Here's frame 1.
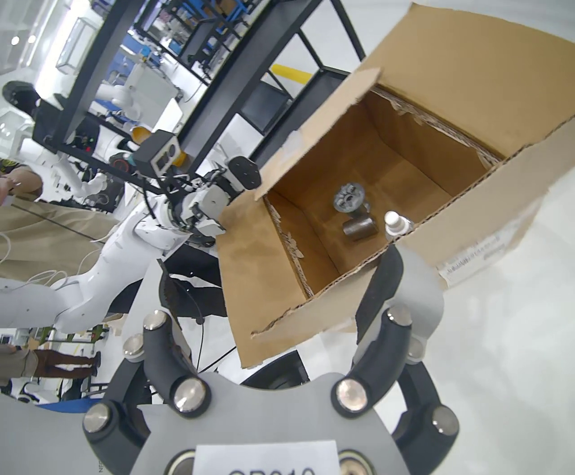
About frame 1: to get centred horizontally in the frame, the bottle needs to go left.
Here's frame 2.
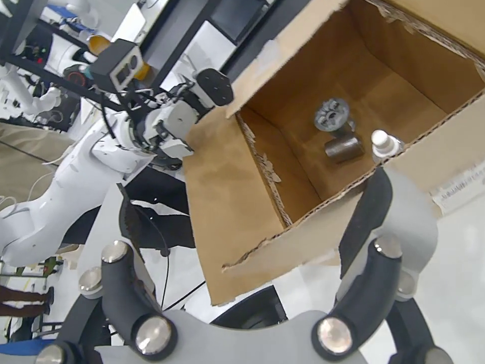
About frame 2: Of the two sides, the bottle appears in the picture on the right.
